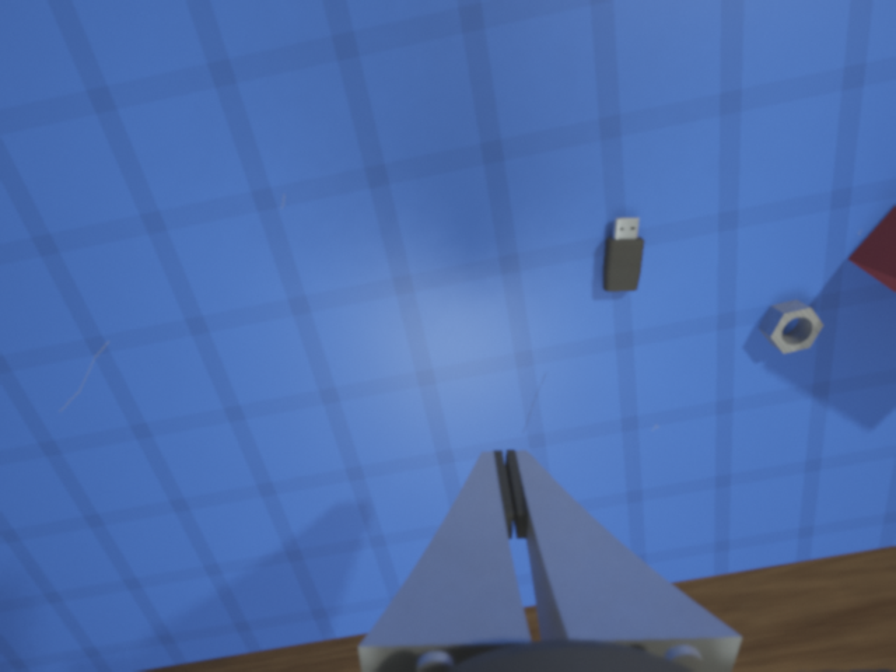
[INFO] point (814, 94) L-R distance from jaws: Right: 10.0cm
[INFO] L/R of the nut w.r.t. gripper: Right
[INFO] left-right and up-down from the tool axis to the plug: Right: 4.5cm, up: 3.7cm
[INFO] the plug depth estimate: 18.2cm
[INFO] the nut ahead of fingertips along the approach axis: 6.4cm
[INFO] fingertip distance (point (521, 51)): 11.9cm
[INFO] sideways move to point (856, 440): Right: 15.5cm
